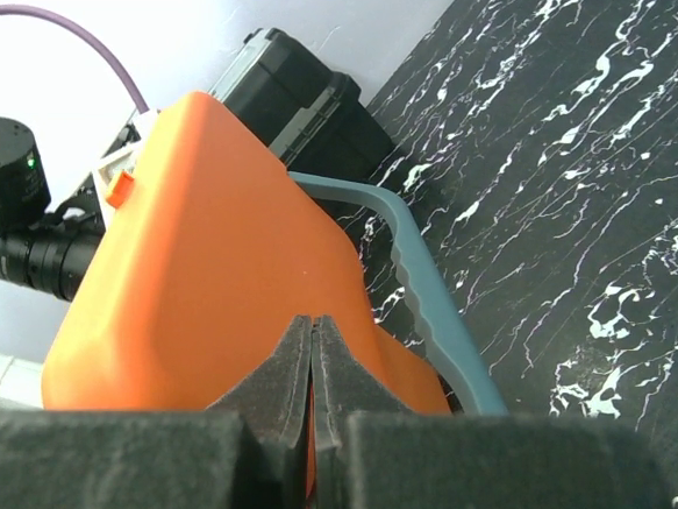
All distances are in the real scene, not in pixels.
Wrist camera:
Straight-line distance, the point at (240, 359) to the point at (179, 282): 0.031 metres.
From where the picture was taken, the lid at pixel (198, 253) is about 0.168 metres away.
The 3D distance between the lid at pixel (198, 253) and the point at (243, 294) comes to 0.022 metres.
